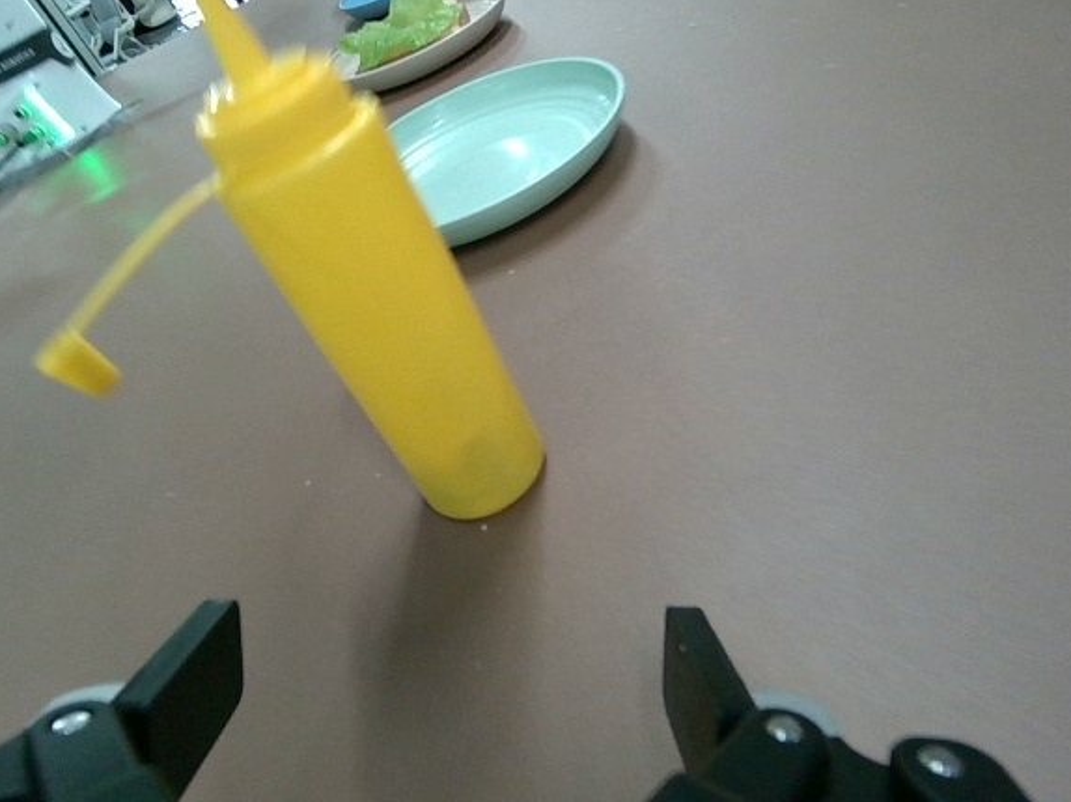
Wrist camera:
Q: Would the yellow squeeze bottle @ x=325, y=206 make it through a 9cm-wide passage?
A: yep
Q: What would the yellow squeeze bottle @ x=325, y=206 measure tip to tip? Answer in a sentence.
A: From one end to the other, the yellow squeeze bottle @ x=325, y=206 is roughly 16.5cm.
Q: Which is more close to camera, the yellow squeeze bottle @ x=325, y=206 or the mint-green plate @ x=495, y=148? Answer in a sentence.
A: Comparing the yellow squeeze bottle @ x=325, y=206 and the mint-green plate @ x=495, y=148, the smaller distance from the camera belongs to the yellow squeeze bottle.
